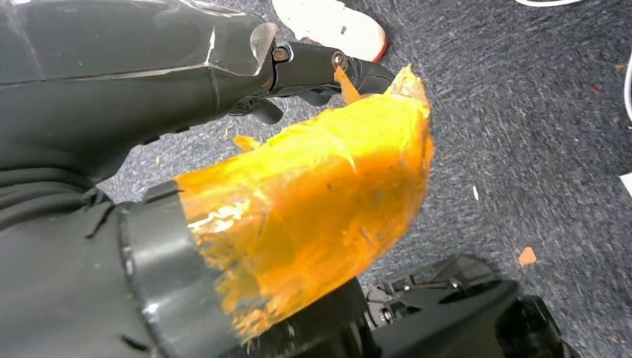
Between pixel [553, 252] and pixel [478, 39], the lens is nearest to pixel [553, 252].
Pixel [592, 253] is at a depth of 44 centimeters.
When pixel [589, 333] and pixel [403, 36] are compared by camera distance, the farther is pixel [403, 36].
